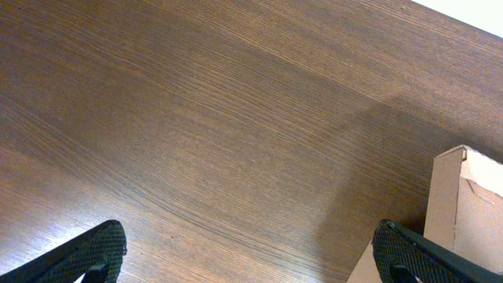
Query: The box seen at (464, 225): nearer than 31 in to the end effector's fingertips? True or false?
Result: True
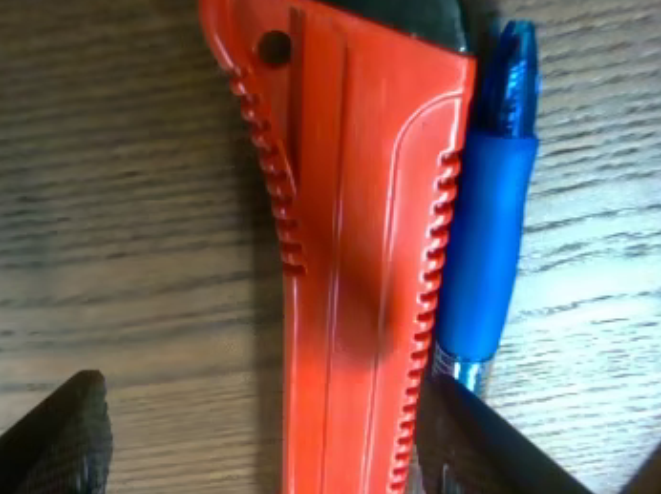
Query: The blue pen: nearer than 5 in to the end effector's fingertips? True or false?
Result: True
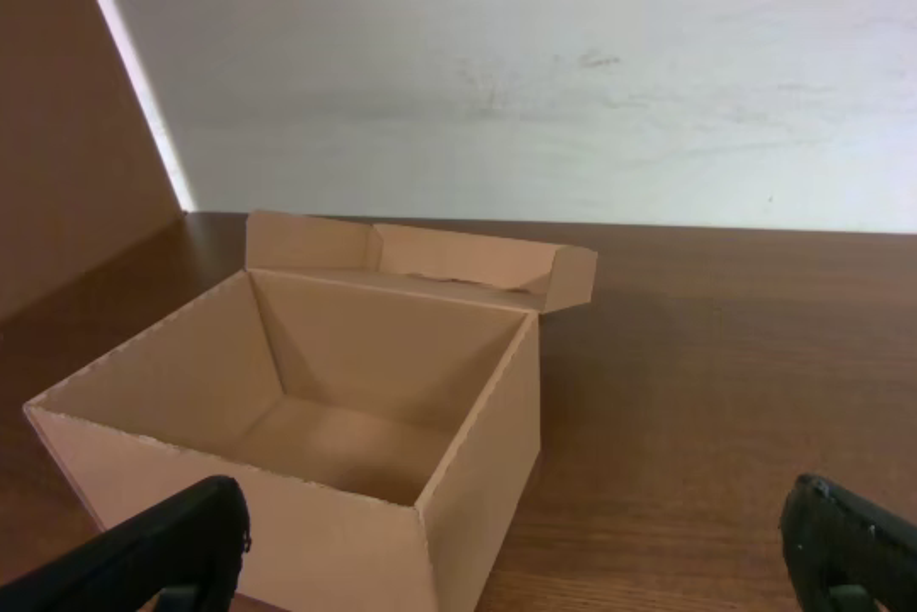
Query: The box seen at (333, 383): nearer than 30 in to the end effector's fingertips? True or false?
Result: True
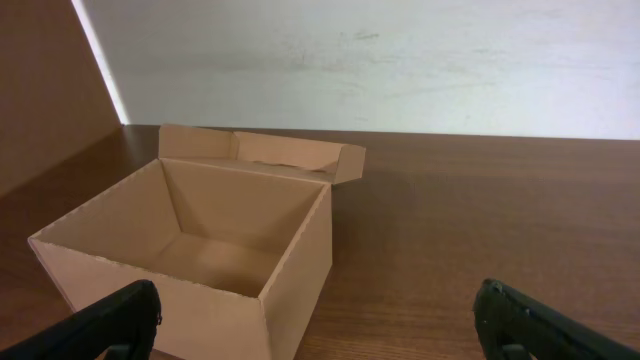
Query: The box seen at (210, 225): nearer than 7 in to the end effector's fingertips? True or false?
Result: False
